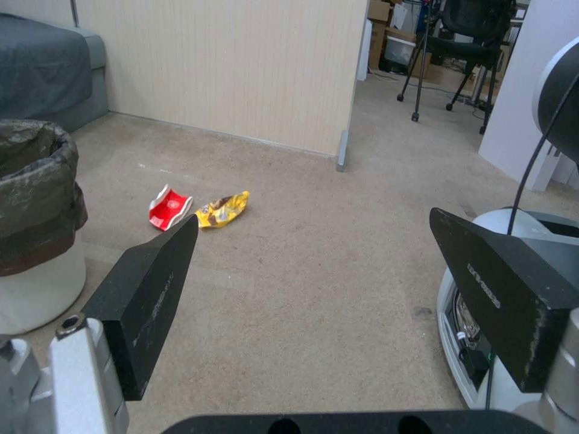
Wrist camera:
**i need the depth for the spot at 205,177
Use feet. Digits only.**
3.9

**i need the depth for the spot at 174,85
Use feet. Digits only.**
4.9

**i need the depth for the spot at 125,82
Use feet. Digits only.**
5.0

